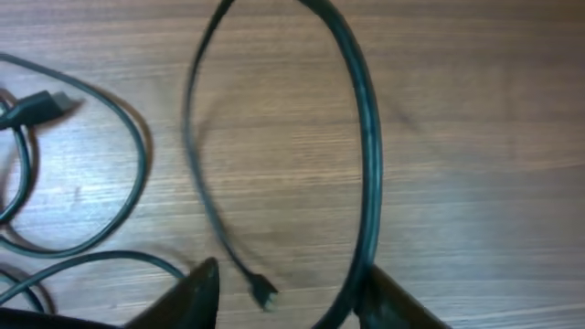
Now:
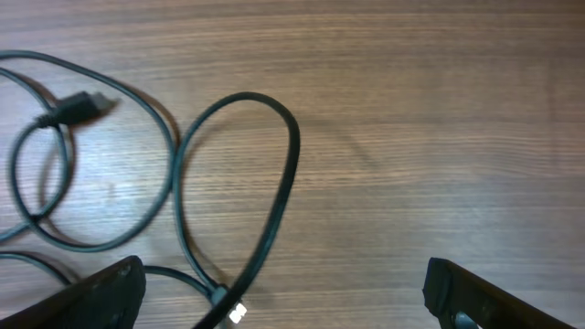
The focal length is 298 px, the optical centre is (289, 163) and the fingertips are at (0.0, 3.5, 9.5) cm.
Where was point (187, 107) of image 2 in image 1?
[157, 108]
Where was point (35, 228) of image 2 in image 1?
out of view
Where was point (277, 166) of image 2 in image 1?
[247, 167]
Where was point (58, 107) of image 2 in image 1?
[18, 107]
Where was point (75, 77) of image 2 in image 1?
[35, 76]
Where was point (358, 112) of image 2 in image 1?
[326, 112]
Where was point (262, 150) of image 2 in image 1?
[233, 150]
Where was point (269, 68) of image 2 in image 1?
[238, 68]
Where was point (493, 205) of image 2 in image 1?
[456, 200]
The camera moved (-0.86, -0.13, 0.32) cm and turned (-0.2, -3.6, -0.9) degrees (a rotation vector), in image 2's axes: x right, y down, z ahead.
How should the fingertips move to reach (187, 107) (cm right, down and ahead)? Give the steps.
In image 1: (157, 108)
Lens distortion: small
With the camera's turn undone = (157, 108) rotated by (0.2, 3.6, 0.9) degrees = (180, 106)
Disparity in x = 180 - 187 = -7 px, too small to triangulate
Depth ≈ 24.9 cm
Right of the camera = (x - centre x) × depth / focal length = (187 - 289) × 24.9 / 298 = -8.5 cm
Down from the camera = (y - centre y) × depth / focal length = (107 - 163) × 24.9 / 298 = -4.7 cm
From the fingertips = (right, down, depth) - fingertips = (-8.5, -4.7, 24.9) - (0.0, 3.5, 9.5) = (-8.5, -8.2, 15.4) cm
Would closing now pinch that exact spot? no
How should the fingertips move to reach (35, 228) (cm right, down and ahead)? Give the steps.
In image 1: out of view, so can't triangulate
Depth ≈ 23.0 cm
Right of the camera ≈ -19.9 cm
Down from the camera ≈ 5.0 cm
From the fingertips = (right, down, depth) - fingertips = (-19.9, 5.0, 23.0) - (0.0, 3.5, 9.5) = (-19.9, 1.5, 13.5) cm
Would closing now pinch that exact spot? no
